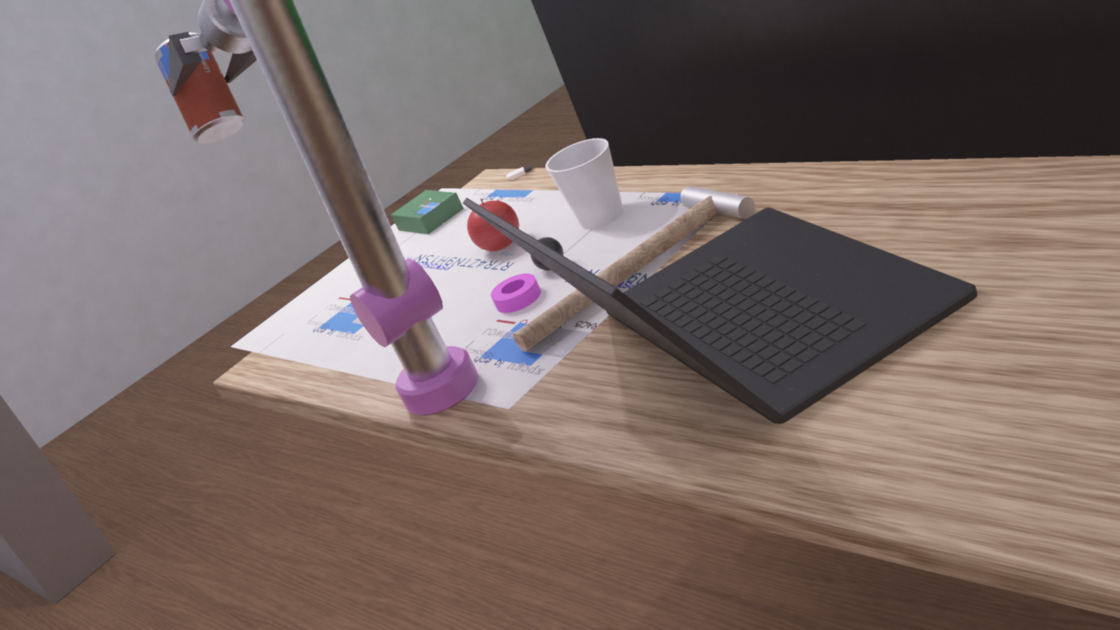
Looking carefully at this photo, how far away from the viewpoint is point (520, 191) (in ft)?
5.82

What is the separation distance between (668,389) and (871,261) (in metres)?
0.25

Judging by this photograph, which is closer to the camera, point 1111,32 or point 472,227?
point 1111,32

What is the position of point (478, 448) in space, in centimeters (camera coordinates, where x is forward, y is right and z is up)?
(121.8, -8.5, -13.8)

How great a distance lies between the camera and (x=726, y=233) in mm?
1371

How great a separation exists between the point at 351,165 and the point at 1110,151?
964 millimetres

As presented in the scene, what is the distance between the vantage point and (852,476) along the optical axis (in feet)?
3.12

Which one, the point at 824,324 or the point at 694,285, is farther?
the point at 694,285

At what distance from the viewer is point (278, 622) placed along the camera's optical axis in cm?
256.0

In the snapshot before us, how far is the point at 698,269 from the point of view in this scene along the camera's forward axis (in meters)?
1.32

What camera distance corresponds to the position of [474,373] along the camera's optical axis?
1310mm

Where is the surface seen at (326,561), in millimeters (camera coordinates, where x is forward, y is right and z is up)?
(2687, -535, -566)

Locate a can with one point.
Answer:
[204, 98]

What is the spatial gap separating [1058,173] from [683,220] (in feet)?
1.38

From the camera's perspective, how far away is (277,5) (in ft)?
3.44

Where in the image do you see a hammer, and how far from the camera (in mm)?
(640, 257), 1389 mm

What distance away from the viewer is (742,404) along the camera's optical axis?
3.582 ft

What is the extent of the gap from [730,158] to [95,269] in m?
2.72
